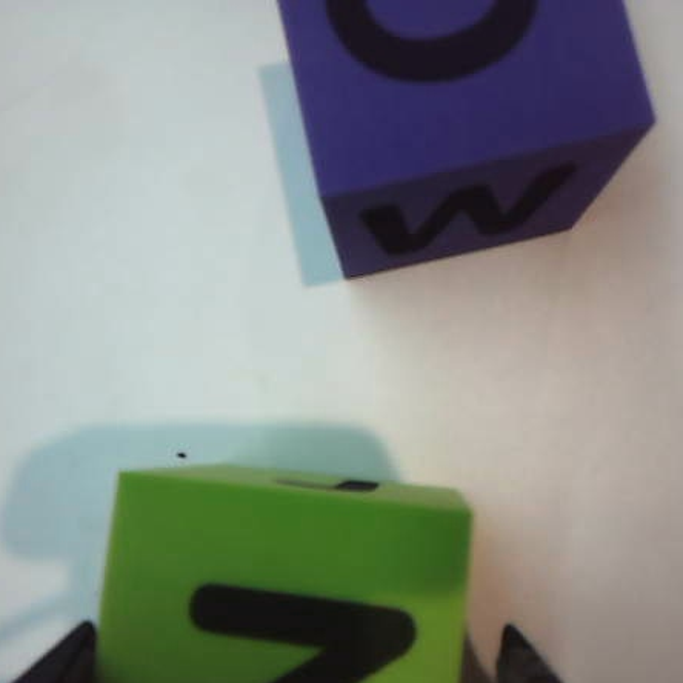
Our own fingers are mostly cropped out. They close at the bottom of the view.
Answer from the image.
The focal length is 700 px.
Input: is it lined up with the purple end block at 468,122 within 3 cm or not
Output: No
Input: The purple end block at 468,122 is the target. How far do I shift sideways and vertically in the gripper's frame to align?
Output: Right: 2.4 cm, up: 6.1 cm
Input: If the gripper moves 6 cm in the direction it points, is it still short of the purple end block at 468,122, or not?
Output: No
